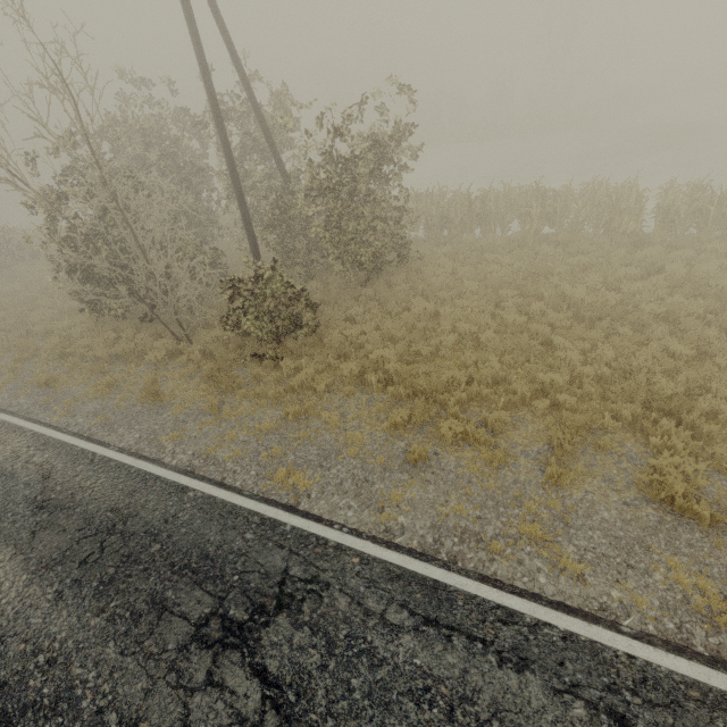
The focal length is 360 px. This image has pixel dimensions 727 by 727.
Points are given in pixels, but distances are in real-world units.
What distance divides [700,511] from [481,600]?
3.39 m

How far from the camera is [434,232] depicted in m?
16.2

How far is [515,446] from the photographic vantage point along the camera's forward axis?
22.2 feet

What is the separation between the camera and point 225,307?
1341cm

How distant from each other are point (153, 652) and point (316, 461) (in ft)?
11.7

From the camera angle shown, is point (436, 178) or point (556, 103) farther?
point (556, 103)

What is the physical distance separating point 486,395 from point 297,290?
5647 mm

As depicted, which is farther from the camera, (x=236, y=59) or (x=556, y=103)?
(x=556, y=103)

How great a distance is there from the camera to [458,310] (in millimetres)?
10906

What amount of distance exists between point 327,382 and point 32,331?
45.8 feet

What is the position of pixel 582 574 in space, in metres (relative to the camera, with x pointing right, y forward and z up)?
(2.97, 4.93, -2.86)

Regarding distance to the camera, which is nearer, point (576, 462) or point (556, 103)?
point (576, 462)

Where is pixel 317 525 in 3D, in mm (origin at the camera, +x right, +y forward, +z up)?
(-752, 5945, -2648)

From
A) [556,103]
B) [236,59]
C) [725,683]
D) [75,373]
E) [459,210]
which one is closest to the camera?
[725,683]

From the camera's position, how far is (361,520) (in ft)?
19.7

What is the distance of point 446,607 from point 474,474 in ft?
7.32

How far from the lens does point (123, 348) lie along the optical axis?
1188 cm

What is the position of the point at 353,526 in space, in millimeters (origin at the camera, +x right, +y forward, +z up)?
(-158, 5949, -2668)

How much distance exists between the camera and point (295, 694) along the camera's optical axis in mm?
4191

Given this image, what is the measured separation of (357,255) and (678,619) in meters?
11.1

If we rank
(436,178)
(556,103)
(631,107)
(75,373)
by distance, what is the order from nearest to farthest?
(75,373) → (436,178) → (631,107) → (556,103)

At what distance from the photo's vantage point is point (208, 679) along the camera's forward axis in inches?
174

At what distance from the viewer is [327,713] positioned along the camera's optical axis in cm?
402
